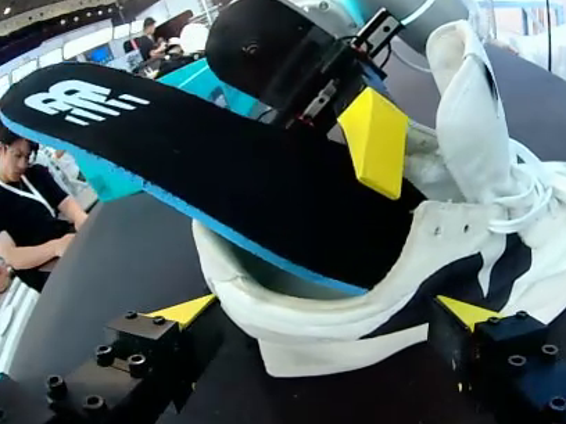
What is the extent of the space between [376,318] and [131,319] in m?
0.097

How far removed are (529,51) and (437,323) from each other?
87.65 inches

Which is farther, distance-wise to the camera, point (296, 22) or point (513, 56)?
point (513, 56)

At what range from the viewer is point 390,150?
0.342 ft

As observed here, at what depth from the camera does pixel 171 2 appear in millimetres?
5153

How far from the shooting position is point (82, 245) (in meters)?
0.431

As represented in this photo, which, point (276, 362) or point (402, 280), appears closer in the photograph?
point (402, 280)

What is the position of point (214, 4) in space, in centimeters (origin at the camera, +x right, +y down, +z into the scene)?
(-169.4, -443.6, 514.2)

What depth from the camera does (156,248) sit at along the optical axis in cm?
34.3

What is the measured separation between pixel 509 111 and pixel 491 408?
41.1 centimetres

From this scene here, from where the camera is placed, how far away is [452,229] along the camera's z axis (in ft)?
0.342

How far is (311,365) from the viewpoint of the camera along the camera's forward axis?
0.163m

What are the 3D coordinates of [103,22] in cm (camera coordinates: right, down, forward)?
(-462.6, -435.8, 503.9)

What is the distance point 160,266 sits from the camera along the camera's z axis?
31.3 cm

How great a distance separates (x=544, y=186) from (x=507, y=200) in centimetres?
3.4

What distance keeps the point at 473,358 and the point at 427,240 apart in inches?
2.06

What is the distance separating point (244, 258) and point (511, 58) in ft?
2.293

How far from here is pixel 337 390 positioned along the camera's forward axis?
0.158 metres

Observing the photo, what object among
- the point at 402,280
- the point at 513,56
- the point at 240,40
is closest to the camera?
the point at 402,280

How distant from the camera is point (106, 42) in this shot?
17.260 feet

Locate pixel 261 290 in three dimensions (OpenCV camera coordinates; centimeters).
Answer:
(-1.0, 3.6, 13.1)

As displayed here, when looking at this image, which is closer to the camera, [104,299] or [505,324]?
[505,324]

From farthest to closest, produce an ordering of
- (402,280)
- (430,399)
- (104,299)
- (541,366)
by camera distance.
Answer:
(104,299) > (430,399) > (402,280) > (541,366)
